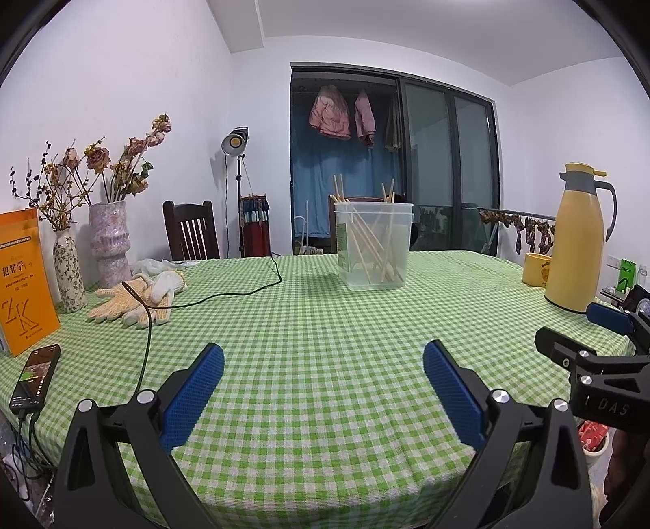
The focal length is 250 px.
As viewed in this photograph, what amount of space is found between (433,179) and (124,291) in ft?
8.642

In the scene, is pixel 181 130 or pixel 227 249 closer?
pixel 181 130

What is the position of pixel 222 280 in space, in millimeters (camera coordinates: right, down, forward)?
(-251, 14, 591)

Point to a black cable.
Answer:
(227,294)

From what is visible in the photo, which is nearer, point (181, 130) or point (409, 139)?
point (181, 130)

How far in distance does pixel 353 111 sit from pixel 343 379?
326.5 cm

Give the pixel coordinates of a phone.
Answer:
(35, 377)

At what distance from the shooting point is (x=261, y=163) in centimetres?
191.0

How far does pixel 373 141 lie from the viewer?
277.9 centimetres

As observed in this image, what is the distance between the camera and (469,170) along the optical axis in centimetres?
223.6

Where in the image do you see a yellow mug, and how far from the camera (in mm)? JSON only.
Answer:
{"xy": [536, 269], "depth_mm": 466}

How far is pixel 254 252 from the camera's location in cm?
186.8

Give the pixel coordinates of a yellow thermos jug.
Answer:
(577, 240)

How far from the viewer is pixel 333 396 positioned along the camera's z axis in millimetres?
217

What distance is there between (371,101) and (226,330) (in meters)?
3.286

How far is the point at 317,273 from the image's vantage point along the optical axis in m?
0.633

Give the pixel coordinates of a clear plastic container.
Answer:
(373, 248)

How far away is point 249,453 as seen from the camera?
14.8cm

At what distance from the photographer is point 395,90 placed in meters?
2.108

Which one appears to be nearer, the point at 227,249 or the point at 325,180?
the point at 227,249

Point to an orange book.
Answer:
(22, 281)

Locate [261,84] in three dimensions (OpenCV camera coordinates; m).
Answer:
(-0.553, -1.715, 1.727)

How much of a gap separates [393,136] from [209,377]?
3.247m
